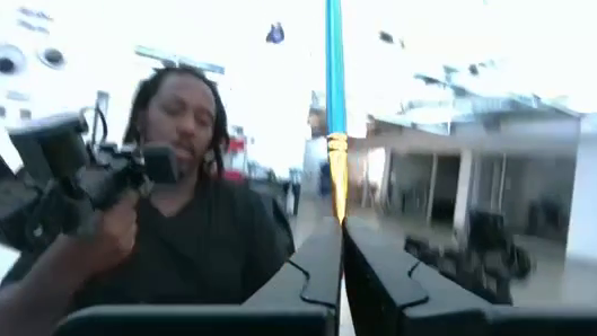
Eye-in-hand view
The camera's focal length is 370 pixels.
Range to the blue brush near column 334, row 32?
0.13m

Judging from the image, how far is the blue brush near column 334, row 32 from the point at column 426, row 91?
4.52m

Is the point at column 440, row 132 farther from the camera than the point at column 587, row 15?
Yes

